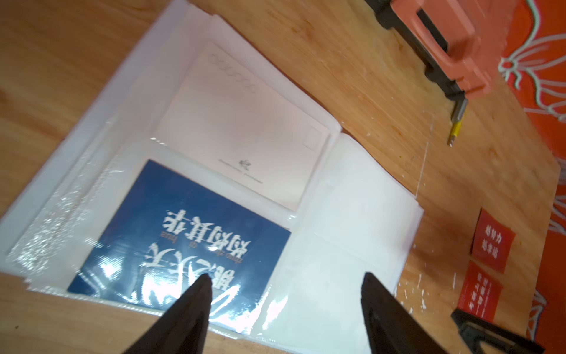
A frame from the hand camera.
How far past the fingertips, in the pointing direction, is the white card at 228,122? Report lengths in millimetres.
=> 129 mm
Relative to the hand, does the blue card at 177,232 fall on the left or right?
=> left
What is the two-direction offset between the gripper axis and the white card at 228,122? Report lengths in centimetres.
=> left 5.3 cm, up 4.3 cm
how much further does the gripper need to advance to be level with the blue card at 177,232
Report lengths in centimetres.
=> 7.2 cm
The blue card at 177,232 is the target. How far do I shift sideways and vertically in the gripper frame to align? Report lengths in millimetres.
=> left 94 mm, down 36 mm
